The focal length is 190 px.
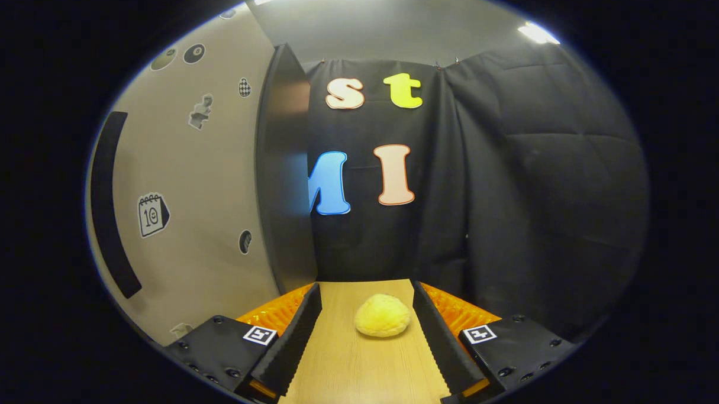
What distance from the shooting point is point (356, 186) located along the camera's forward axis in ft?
2.60

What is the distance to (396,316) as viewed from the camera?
39.2 centimetres

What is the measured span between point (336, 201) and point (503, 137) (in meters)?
0.78

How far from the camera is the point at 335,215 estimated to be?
79.2 cm

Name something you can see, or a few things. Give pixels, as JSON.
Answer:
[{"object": "open cabinet door", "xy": [193, 198]}, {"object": "wooden table", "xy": [353, 371]}]

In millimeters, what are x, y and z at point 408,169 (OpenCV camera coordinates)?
(217, -165, 807)

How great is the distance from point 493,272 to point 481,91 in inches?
36.52

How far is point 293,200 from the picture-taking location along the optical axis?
1.584 ft

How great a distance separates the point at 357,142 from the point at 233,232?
26.91 inches

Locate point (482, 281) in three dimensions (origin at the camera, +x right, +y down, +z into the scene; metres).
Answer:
(0.534, 0.387, 0.626)

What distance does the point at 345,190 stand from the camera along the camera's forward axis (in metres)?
0.79

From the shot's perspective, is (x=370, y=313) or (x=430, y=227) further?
(x=430, y=227)

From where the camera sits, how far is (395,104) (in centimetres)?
81.4

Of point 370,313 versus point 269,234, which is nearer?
point 269,234

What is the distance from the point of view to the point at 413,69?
2.700 ft

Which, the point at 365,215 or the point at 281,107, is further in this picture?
the point at 365,215

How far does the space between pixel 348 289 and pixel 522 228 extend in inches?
29.44

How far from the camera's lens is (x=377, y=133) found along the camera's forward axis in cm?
80.2
